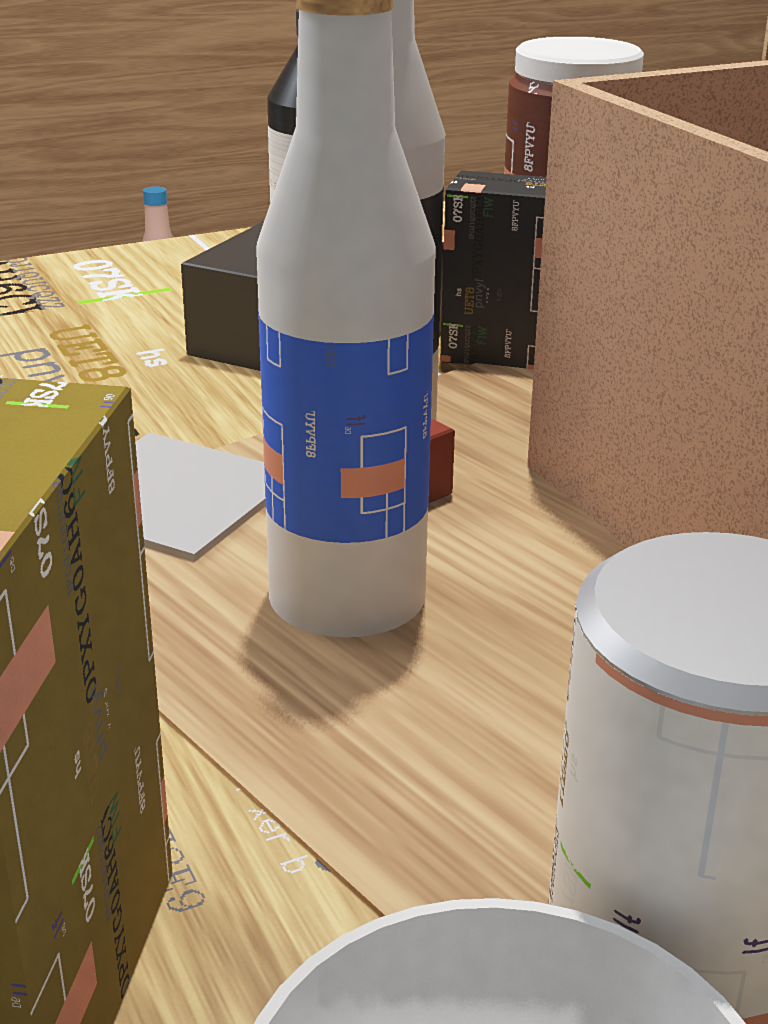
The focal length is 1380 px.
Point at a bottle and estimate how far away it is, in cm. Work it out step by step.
Position in the image: (346, 341)
Opposite edges: (259, 318), (433, 318)
Span in pixels = 433 - 259 = 174 px
Physical span ≈ 5.8 cm
Distance = focal length × physical span / span in pixels = 1380 × 5.8 / 174 = 46.0 cm
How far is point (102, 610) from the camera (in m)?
0.32
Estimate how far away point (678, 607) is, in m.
0.32
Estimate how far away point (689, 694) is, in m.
0.30
